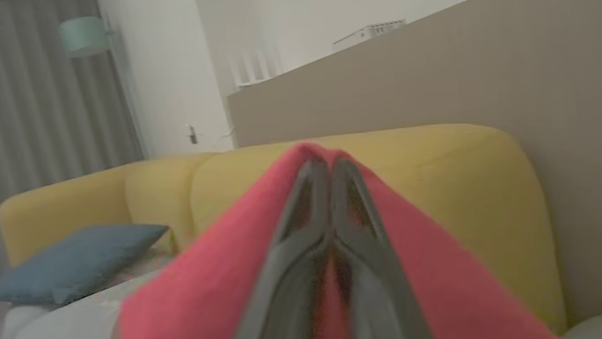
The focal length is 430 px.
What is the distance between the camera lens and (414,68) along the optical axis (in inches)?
36.05

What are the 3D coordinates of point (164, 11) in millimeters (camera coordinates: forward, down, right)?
(2147, -795, -688)

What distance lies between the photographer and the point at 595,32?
602 millimetres

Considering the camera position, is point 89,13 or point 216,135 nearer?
point 216,135

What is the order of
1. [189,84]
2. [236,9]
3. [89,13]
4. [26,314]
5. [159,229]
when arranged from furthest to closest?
[89,13], [189,84], [236,9], [159,229], [26,314]

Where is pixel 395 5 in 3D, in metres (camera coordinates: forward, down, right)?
(1.247, -0.493, 0.285)

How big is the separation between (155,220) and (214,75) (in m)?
0.692

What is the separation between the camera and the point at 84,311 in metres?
1.244

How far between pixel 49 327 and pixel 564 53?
4.479 feet

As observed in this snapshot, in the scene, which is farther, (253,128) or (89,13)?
(89,13)

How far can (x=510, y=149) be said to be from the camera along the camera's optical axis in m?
0.688

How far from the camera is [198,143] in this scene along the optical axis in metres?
2.238

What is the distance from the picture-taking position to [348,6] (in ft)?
4.641

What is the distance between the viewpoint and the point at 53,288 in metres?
1.387

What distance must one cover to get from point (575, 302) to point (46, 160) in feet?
11.158

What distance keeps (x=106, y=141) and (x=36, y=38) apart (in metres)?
0.900

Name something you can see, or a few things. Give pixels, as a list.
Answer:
- garment (467,320)

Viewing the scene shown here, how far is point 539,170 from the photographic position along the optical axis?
74.1 cm
